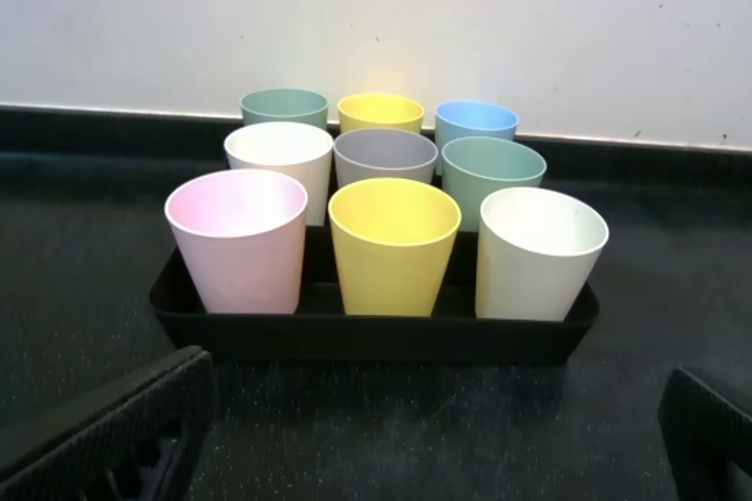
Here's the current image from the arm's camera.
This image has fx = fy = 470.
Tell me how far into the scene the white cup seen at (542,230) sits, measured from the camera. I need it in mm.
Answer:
307
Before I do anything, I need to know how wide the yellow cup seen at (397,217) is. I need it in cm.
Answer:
6.4
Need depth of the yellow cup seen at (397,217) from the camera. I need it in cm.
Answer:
30.0
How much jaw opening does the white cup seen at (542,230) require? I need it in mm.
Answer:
64
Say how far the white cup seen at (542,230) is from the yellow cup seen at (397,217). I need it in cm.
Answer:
9.5
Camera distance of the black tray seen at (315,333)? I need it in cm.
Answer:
26.4
